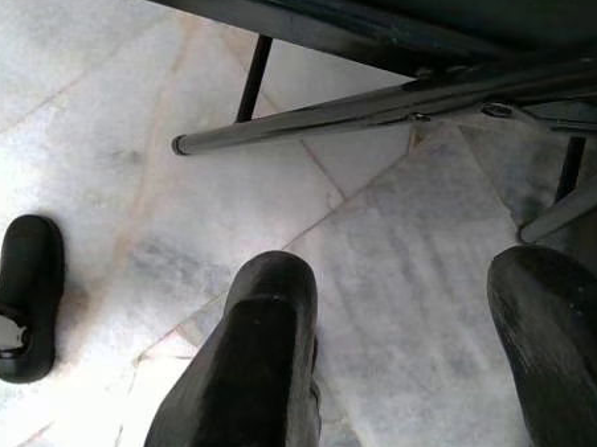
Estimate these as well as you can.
Please estimate how far the surface at <346, 332> lies from the surface at <385, 247>. Use inches.
4.4

What depth would a depth sensor at the camera report for the surface at <211, 254>? Use inches.
25.3

what depth is the surface at <28, 45> at
Use inches.
25.5

Camera distance of the surface at <264, 58>? Use inches.
19.0

I want to know how far the surface at <20, 405> is from the camera. Use inches.
25.1

Can you measure the surface at <28, 45> to the surface at <264, 58>? Use inches.
13.2

Tell me the distance from the viewpoint to the surface at <385, 247>. Use inches.
25.4

The surface at <346, 332> is how far from the camera? Use inches.
25.3

